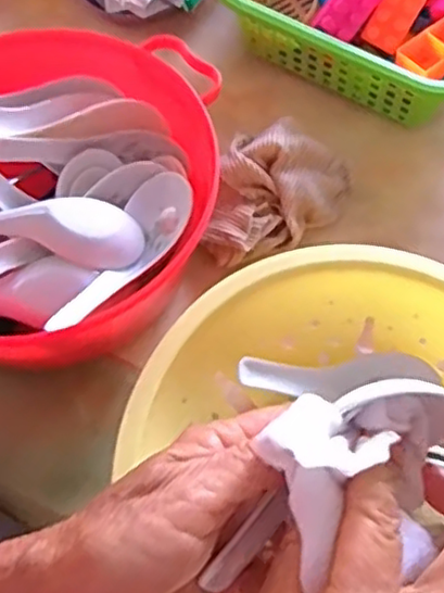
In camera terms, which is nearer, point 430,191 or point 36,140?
point 36,140

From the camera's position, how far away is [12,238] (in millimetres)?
423

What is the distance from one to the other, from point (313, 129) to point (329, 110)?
0.026 meters

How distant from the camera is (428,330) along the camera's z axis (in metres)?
0.447

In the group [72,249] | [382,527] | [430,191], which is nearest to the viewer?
[382,527]

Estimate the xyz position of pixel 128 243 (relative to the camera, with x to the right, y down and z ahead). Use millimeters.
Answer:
(-55, -33, 426)

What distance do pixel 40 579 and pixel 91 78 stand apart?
1.011 ft

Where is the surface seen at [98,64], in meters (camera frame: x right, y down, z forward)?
(-0.084, -0.155, 0.461)

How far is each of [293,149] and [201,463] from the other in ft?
0.860

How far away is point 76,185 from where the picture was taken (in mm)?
453

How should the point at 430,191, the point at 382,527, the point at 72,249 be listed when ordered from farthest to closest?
the point at 430,191 > the point at 72,249 > the point at 382,527

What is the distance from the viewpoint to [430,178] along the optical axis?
538 mm

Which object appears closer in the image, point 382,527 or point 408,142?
point 382,527

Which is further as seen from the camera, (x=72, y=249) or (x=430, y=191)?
(x=430, y=191)

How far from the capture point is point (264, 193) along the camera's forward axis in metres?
0.486

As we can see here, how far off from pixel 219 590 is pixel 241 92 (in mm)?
369

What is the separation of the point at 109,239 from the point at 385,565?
23.8 cm

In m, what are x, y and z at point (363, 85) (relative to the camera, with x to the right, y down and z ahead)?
(0.106, -0.159, 0.516)

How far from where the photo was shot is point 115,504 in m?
0.281

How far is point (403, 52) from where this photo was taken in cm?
50.7

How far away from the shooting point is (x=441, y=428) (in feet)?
0.974

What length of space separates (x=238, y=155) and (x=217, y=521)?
269mm

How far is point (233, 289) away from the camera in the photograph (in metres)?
0.412
